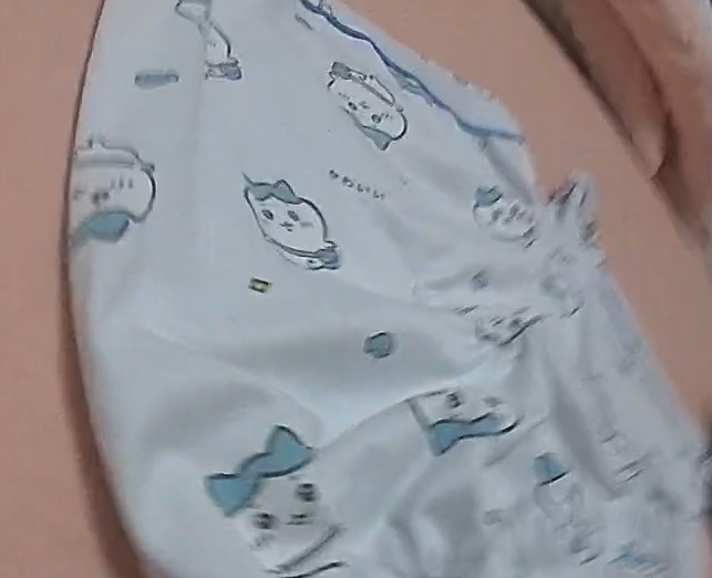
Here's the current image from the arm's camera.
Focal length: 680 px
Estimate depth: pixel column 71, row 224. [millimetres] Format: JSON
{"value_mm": 171}

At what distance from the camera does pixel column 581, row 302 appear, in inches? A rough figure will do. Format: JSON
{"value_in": 15}

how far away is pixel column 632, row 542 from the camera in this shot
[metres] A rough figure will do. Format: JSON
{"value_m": 0.31}

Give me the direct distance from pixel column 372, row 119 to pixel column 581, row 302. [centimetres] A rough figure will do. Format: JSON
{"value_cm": 17}

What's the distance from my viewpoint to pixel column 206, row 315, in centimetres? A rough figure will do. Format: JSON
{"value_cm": 18}

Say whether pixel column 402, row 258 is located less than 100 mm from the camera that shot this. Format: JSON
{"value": false}

